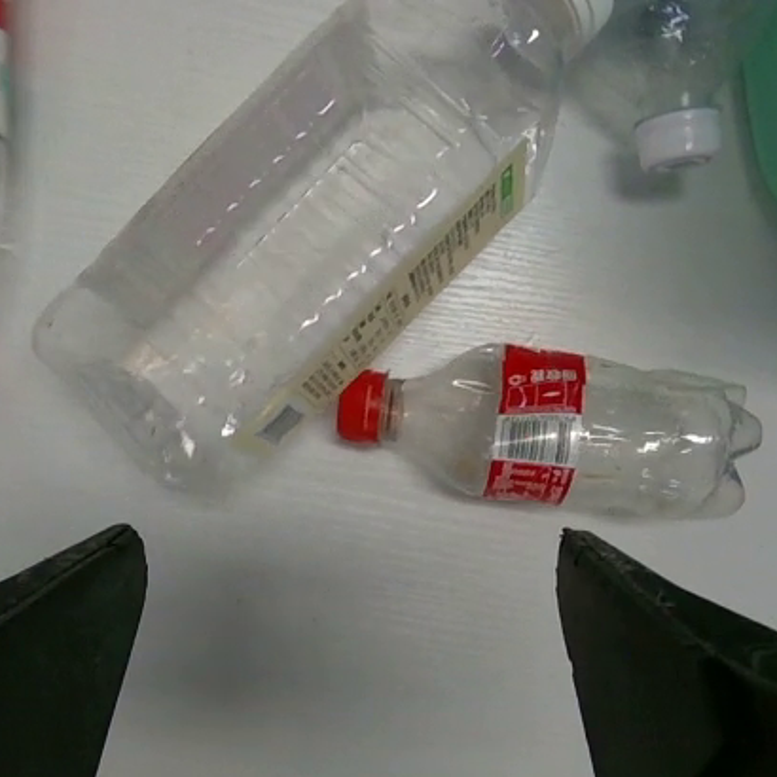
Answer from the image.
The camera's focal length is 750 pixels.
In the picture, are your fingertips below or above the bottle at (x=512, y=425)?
Below.
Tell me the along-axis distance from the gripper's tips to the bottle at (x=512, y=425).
Roughly 10.4 centimetres.
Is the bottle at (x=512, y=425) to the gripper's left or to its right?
Right.
